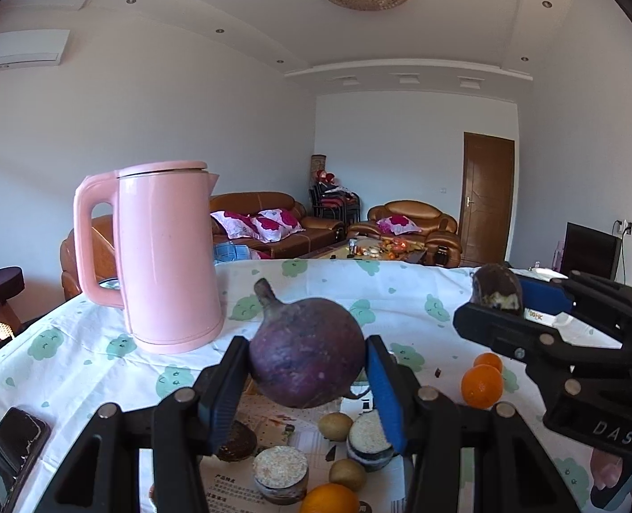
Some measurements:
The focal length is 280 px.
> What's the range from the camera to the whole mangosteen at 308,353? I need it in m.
0.092
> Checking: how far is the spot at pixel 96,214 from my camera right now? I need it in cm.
170.0
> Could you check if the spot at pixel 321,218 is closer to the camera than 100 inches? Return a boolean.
False
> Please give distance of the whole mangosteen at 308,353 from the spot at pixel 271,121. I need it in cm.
405.9
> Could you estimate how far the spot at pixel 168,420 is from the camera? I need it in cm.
5.7
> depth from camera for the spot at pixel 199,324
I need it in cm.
30.9
